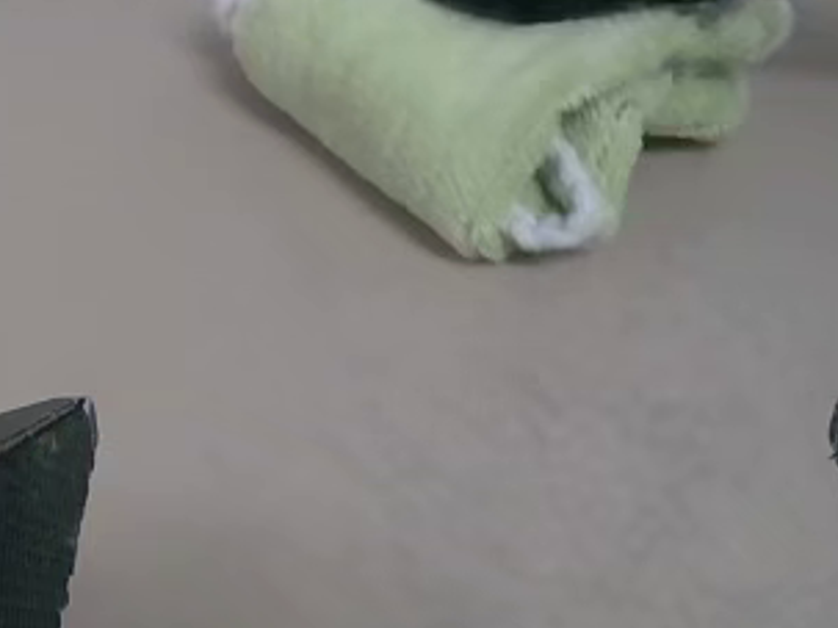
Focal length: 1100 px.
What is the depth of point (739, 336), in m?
0.269
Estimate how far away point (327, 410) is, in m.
0.230
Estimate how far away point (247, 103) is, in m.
0.320
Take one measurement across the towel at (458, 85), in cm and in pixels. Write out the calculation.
Physical size ≈ 12.7 cm
Endpoints: (222, 27), (664, 137)
Apparent size = √((664 − 222)² + (137 − 27)²) = 455 px
